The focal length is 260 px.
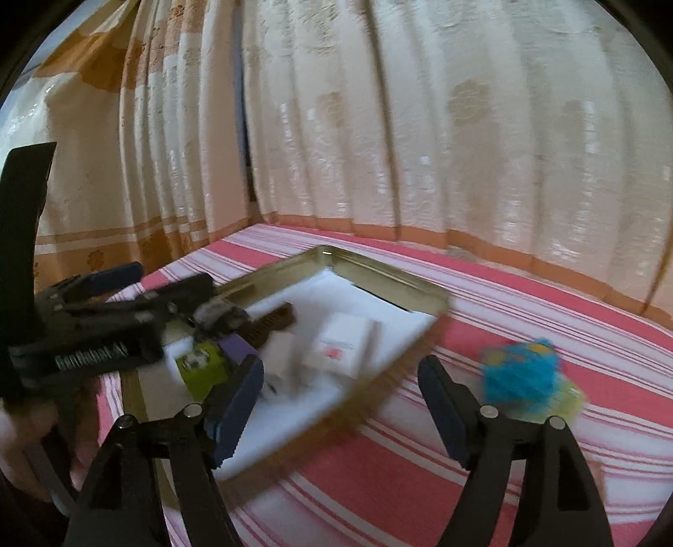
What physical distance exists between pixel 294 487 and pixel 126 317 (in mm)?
143

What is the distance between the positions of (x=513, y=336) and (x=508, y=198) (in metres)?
0.209

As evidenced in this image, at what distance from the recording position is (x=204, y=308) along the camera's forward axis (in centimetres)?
22.0

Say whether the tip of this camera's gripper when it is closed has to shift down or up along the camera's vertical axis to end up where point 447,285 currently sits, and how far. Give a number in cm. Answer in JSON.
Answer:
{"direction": "up", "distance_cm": 4.3}

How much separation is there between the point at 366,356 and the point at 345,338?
3.1 centimetres

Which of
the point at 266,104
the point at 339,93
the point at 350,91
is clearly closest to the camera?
the point at 350,91

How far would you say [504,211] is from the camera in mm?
323

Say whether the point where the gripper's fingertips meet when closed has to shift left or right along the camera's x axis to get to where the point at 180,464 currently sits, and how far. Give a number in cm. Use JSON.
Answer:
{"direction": "left", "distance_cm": 4.5}

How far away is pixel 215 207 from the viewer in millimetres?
539

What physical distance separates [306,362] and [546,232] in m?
0.391

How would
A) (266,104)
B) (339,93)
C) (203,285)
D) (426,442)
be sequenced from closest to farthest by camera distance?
1. (203,285)
2. (426,442)
3. (339,93)
4. (266,104)

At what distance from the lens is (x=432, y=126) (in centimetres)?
31.9

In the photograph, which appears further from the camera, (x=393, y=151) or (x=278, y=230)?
(x=278, y=230)

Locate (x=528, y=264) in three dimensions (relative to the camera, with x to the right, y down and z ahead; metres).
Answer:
(0.305, -0.041, 0.335)

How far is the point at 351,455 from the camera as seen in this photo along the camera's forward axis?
0.153 meters

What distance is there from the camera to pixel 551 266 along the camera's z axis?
0.313m

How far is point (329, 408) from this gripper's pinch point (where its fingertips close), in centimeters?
3.2

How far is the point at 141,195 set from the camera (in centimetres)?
82.0

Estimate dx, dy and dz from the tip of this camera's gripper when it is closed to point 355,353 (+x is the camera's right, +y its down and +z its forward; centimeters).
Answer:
(1.1, 1.3, 6.9)

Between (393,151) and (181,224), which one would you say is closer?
(393,151)

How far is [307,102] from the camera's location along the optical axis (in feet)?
1.327

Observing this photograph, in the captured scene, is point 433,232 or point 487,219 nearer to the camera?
point 487,219

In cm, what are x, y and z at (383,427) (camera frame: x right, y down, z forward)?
(3.3, 10.2, 17.1)

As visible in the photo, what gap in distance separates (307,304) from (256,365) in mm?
205

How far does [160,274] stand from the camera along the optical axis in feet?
1.408

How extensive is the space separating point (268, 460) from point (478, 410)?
108 mm

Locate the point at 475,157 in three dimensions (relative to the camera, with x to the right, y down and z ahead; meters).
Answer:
(0.208, -0.203, 0.318)
